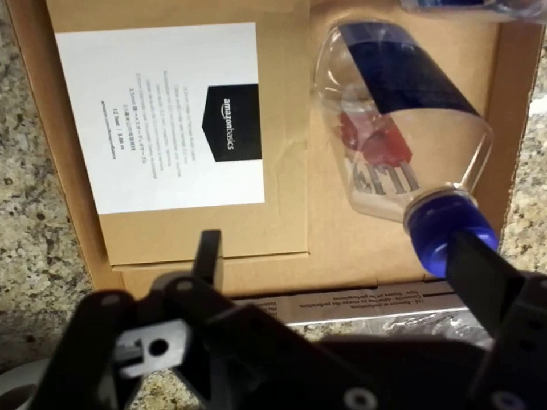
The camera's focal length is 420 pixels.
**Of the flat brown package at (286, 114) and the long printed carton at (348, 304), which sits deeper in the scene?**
Between the flat brown package at (286, 114) and the long printed carton at (348, 304), the greater distance from the camera belongs to the long printed carton.

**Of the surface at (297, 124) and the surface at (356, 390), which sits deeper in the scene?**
Between the surface at (297, 124) and the surface at (356, 390), the greater distance from the camera belongs to the surface at (297, 124).

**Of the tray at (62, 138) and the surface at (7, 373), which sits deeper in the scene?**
Between the tray at (62, 138) and the surface at (7, 373), the greater distance from the camera belongs to the surface at (7, 373).

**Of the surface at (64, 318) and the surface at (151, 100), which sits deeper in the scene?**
Between the surface at (64, 318) and the surface at (151, 100), the greater distance from the camera belongs to the surface at (64, 318).

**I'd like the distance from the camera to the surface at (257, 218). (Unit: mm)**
Seen from the camera, the surface at (257, 218) lies at a depth of 327 mm.

